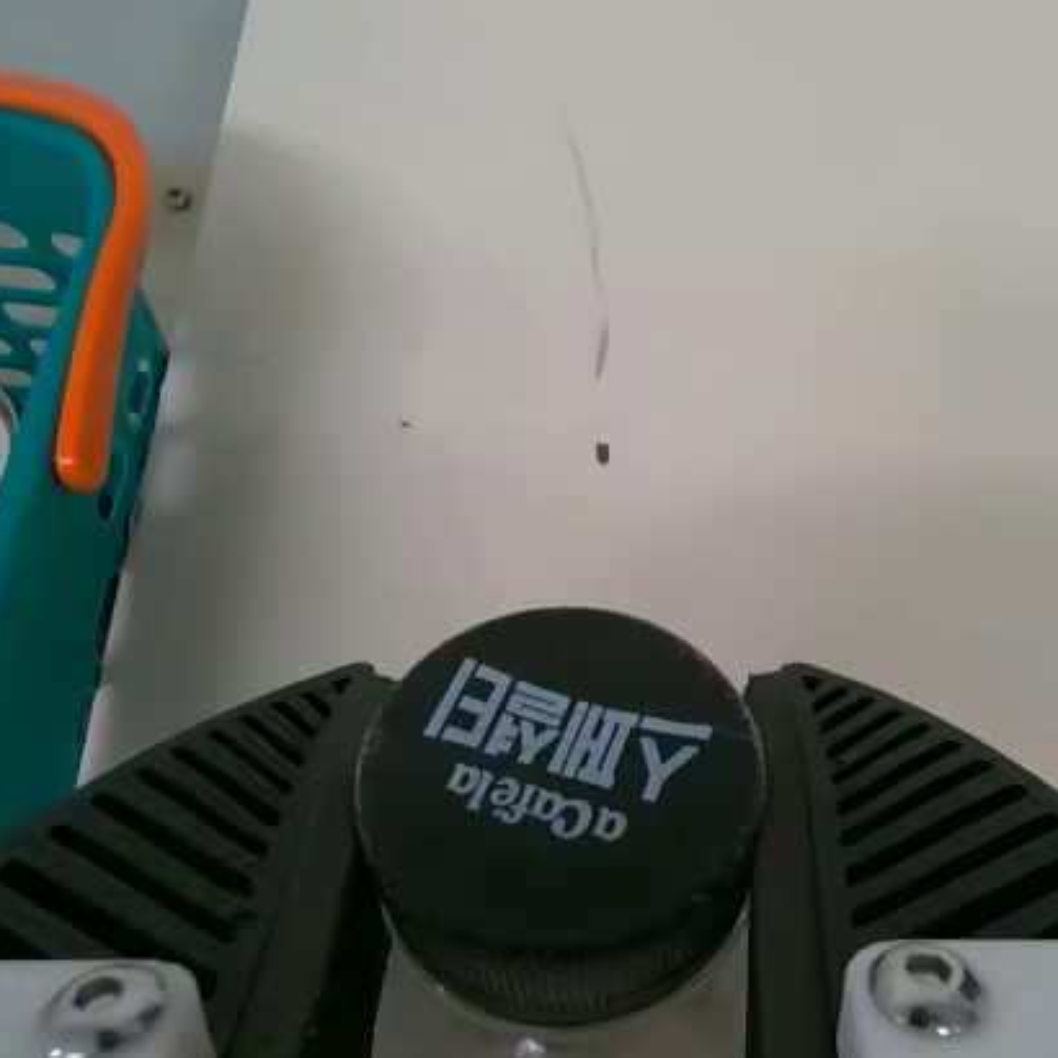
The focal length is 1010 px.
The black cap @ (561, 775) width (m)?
0.037 m
